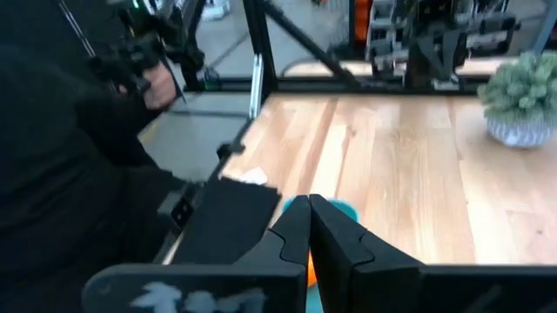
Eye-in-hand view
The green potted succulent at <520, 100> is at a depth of 0.406 m.
